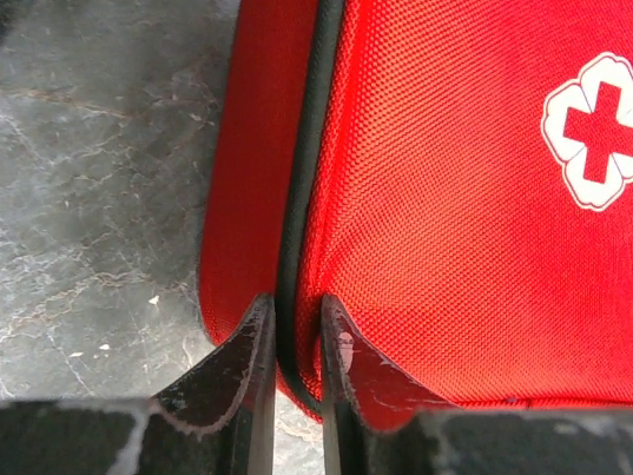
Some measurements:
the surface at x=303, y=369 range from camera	137 millimetres.
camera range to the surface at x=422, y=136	151 millimetres.
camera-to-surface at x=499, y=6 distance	163 millimetres.
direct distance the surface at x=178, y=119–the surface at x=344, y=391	162 millimetres.
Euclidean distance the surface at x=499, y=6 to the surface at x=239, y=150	97 millimetres.
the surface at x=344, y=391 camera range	80 millimetres.
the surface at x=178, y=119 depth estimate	211 millimetres.
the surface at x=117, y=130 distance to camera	200 millimetres.
